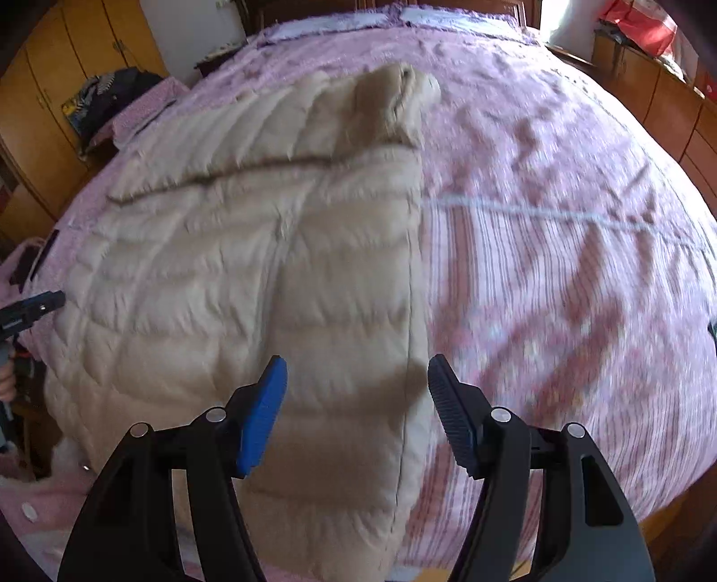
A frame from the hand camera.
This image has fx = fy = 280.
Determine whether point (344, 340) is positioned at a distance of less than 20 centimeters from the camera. Yes
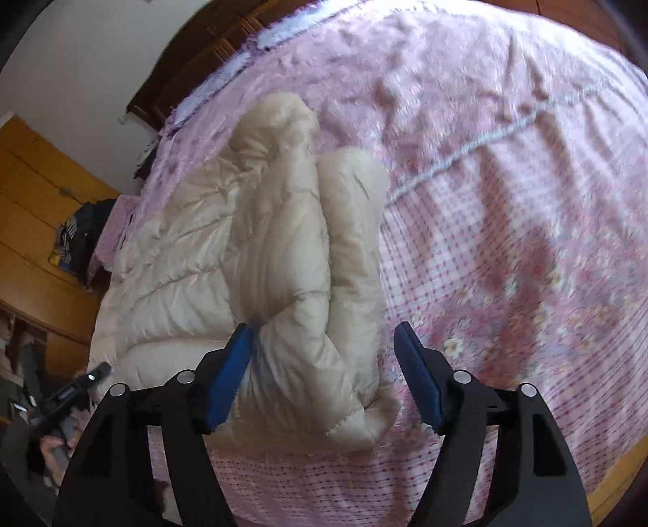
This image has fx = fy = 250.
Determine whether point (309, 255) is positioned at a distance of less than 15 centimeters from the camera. Yes
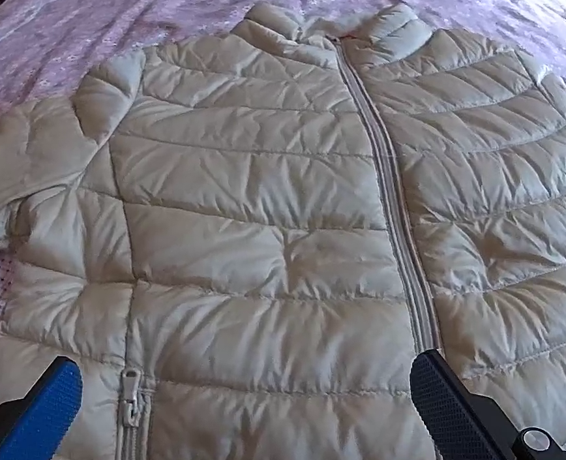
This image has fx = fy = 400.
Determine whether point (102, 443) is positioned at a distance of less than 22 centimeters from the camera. Yes
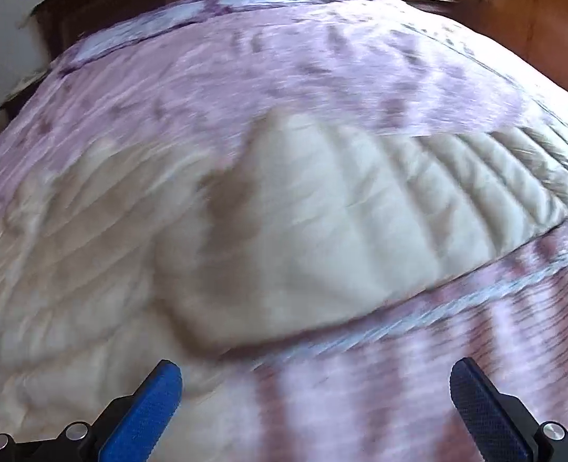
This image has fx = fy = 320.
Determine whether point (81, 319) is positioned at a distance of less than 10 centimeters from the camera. No
